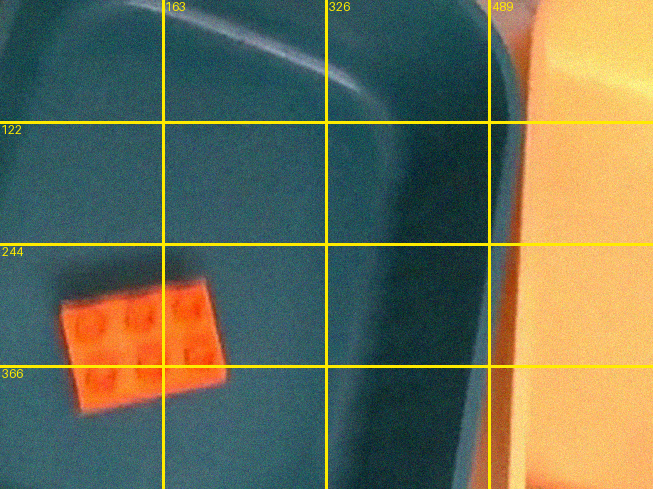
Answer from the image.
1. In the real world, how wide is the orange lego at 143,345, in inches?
1.3 in
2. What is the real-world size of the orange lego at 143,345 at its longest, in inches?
1.9 in
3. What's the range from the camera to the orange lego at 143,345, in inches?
11.8 in
